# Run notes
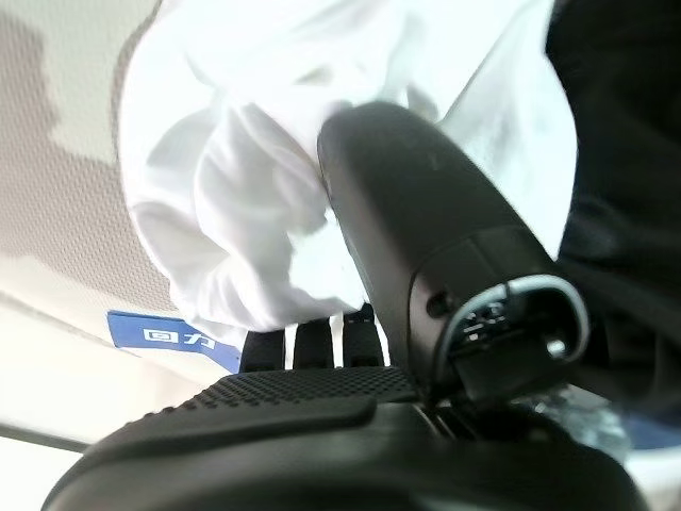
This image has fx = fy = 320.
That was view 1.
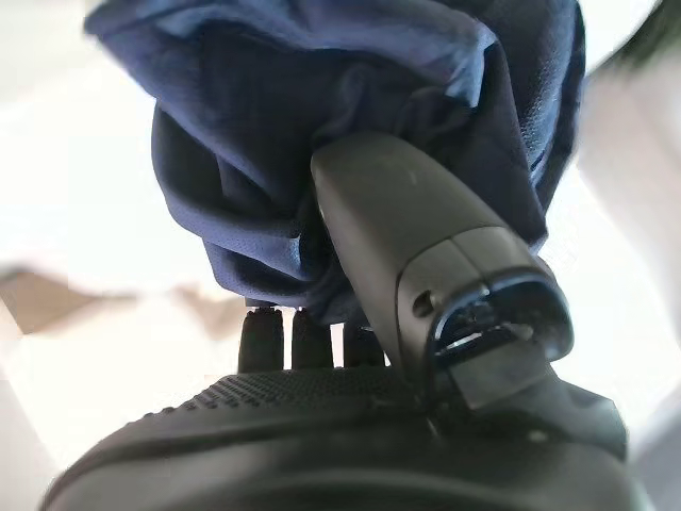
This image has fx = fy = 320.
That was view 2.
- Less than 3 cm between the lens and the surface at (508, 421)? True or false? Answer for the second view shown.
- False
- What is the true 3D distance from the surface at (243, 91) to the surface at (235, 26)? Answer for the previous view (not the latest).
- 2.0 cm
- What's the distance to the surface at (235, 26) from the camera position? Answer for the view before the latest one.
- 10.7 cm
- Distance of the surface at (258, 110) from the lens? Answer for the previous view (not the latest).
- 11.2 cm
